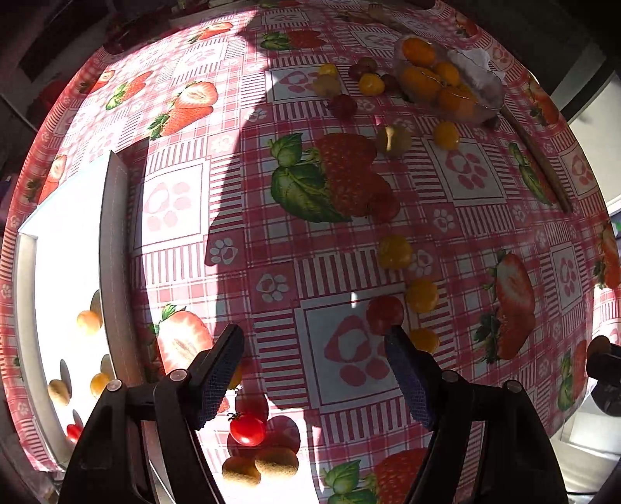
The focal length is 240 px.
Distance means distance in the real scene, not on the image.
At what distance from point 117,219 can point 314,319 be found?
0.546ft

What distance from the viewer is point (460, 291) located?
0.145 metres

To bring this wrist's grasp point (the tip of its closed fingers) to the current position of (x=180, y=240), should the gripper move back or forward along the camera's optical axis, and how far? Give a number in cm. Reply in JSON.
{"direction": "forward", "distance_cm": 2.1}

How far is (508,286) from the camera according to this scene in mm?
145

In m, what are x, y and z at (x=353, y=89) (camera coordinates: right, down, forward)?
(0.040, -0.171, 0.186)

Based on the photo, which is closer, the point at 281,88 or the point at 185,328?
the point at 185,328

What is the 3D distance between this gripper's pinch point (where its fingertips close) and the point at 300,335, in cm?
1.4

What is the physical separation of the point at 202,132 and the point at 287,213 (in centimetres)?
11.8

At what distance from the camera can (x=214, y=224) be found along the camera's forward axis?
0.154 m

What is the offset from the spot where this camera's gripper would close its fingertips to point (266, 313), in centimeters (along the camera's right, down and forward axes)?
(-2.8, -0.5, 1.1)

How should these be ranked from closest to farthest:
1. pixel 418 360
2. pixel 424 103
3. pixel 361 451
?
pixel 418 360, pixel 361 451, pixel 424 103

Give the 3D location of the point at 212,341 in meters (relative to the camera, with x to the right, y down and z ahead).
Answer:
(-0.064, 0.049, 0.138)

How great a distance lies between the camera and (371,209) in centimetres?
14.6

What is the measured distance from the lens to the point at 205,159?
166mm

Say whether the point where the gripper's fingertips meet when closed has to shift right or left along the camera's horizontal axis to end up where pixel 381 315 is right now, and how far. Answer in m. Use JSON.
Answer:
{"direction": "right", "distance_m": 0.040}

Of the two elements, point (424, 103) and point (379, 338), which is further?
point (424, 103)

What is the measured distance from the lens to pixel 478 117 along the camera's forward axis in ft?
0.487

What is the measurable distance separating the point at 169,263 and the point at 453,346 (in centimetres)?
20.5

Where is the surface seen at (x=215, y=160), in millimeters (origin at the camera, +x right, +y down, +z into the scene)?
(-76, -82, 166)

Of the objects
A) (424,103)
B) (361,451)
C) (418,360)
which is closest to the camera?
(418,360)

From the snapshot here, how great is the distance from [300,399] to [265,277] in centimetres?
8.0

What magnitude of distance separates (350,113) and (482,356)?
0.703 ft

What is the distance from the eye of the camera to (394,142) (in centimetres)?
15.0

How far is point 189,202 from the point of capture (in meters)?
0.157

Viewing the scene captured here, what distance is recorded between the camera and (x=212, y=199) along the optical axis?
15.8cm

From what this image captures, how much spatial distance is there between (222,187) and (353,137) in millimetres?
109

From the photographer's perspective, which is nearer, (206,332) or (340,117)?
(206,332)
